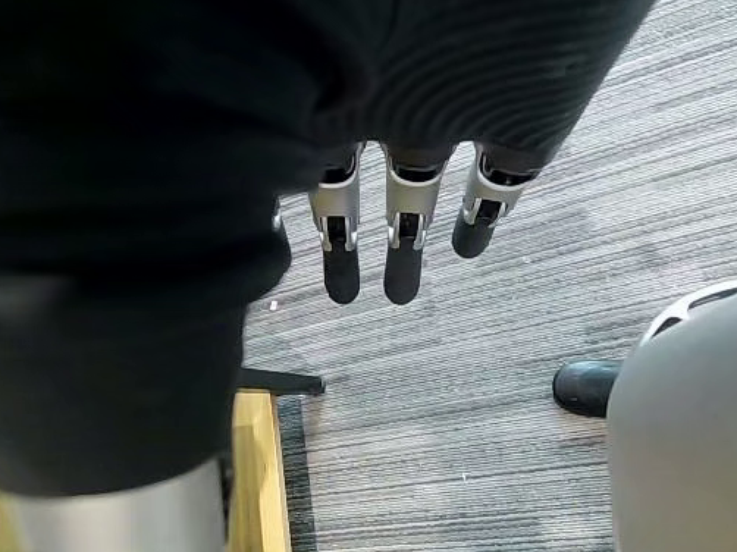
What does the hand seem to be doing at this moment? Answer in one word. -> Idling
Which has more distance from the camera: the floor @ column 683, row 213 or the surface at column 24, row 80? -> floor @ column 683, row 213
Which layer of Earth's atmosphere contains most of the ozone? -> The stratosphere
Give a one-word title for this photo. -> Robotics
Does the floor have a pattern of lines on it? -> Yes, the grey floor is covered in thin lines.
